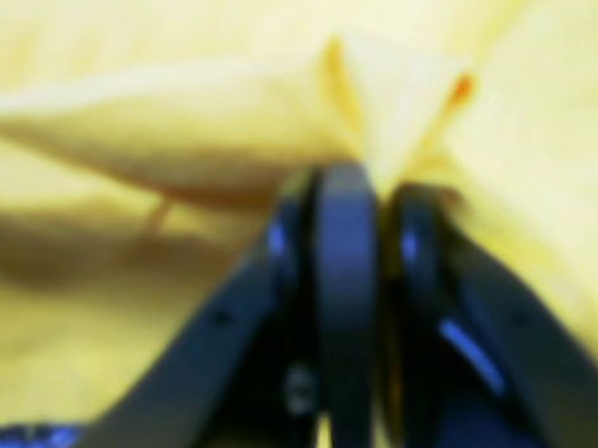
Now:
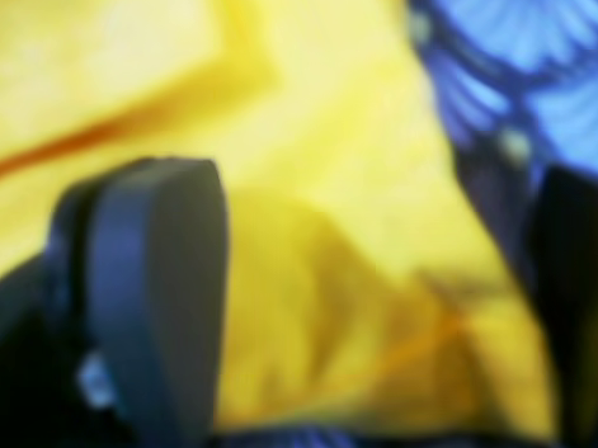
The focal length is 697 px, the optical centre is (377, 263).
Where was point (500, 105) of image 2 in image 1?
out of view
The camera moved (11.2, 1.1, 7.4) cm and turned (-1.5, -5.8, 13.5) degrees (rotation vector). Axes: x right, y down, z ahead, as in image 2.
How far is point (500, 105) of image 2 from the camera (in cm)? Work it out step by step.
Match in image 1: out of view, so can't triangulate
Estimated depth ≈ 11.8 cm
